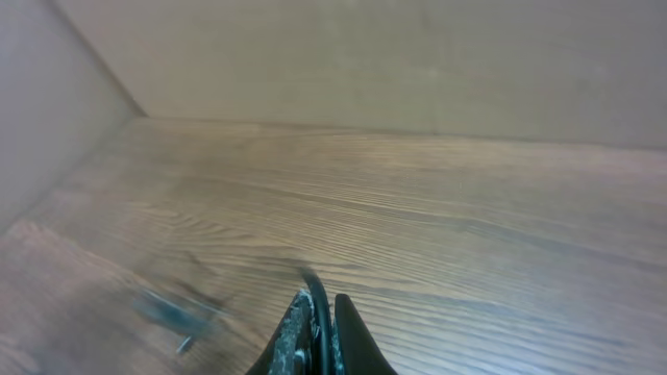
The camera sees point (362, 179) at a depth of fifty-four centimetres.
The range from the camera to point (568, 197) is forty-one centimetres.
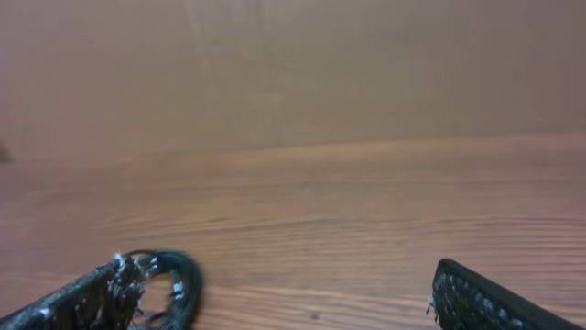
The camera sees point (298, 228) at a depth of forty centimetres.
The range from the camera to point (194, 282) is thirty-three centimetres.
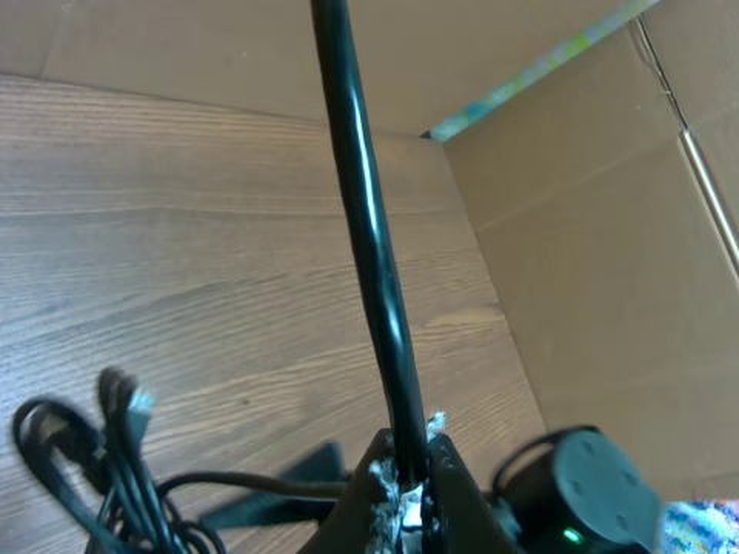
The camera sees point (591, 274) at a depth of ninety-two centimetres.
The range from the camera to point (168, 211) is sixty-three centimetres.
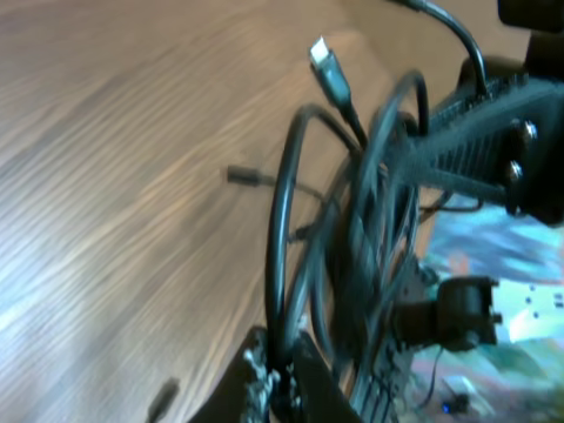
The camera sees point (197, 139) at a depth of forty-nine centimetres.
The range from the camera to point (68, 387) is thirty-two centimetres.
